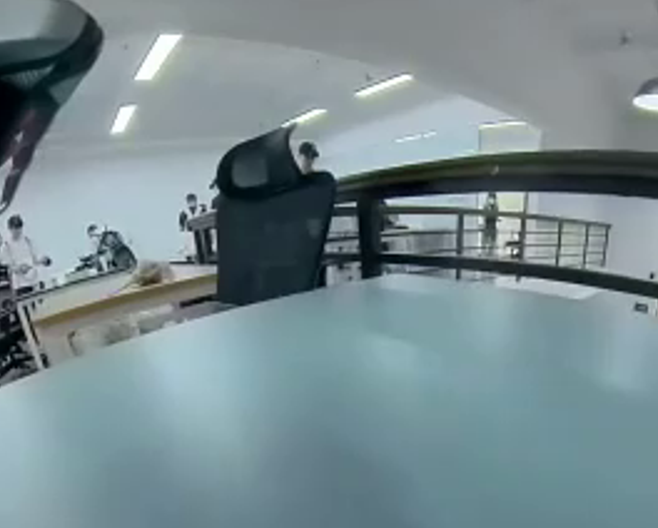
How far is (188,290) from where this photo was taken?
141.4 cm

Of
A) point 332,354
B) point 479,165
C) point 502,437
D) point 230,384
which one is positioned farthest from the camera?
point 479,165

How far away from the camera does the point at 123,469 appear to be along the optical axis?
0.718 ft

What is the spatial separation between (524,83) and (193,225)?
154.00 inches

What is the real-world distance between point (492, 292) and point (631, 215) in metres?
7.198

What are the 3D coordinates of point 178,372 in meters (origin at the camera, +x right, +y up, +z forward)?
(-0.164, -0.105, 0.394)

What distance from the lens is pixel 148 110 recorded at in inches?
229.90

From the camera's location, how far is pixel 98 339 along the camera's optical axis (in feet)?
4.003

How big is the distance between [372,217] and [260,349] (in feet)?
2.643

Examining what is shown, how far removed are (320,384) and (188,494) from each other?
0.152 metres

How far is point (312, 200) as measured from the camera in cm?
103.1

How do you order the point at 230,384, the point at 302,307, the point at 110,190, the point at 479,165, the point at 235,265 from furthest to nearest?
the point at 110,190
the point at 235,265
the point at 479,165
the point at 302,307
the point at 230,384

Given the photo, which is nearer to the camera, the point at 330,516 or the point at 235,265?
the point at 330,516

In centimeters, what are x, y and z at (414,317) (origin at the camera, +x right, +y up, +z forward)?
(11.5, -6.9, 50.8)

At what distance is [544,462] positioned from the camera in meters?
0.167

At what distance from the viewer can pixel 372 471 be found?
18.4 centimetres

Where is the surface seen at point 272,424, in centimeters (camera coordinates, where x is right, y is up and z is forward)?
(-4.4, -11.0, 25.4)

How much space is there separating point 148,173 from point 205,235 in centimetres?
483.9

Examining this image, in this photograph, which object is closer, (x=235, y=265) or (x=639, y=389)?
(x=639, y=389)

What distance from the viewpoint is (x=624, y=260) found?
581.1 centimetres

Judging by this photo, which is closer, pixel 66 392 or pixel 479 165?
pixel 66 392

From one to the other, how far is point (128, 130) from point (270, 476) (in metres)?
7.109

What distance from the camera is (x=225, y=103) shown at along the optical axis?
20.119ft
